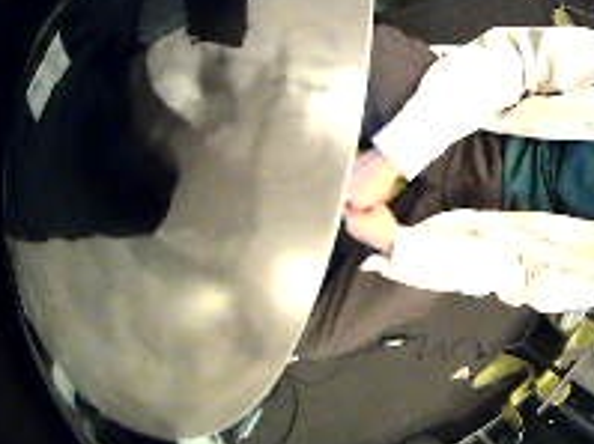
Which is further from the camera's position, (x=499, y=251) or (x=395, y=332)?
(x=395, y=332)

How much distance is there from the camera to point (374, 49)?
253mm

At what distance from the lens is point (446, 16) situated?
0.61 meters

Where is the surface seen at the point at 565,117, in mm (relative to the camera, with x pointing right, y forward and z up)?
(335, 125, 141)

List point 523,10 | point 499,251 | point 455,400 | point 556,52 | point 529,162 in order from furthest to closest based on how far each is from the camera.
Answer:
point 455,400
point 523,10
point 499,251
point 529,162
point 556,52

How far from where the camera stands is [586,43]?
5.6 cm

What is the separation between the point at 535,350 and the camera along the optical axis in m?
1.27

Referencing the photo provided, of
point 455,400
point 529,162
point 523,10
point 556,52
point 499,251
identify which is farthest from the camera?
point 455,400

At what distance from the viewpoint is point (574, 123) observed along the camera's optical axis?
0.12 metres

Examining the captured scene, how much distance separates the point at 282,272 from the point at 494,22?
1.49m

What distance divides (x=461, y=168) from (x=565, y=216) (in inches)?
7.96

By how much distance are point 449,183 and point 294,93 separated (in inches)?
13.13

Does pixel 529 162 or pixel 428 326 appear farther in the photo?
pixel 428 326

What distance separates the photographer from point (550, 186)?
0.19 m

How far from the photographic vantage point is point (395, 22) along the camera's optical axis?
0.66 meters

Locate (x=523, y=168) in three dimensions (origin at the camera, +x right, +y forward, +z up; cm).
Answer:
(34.8, 22.1, 8.3)

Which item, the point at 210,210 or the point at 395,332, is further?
the point at 395,332

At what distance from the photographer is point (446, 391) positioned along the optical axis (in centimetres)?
149.3

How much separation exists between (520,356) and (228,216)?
2845mm

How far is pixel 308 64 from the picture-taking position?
0.12 meters

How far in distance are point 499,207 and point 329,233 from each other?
33.3 centimetres

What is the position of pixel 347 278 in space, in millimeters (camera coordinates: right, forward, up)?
(88, 411, -106)

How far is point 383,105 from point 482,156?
192mm
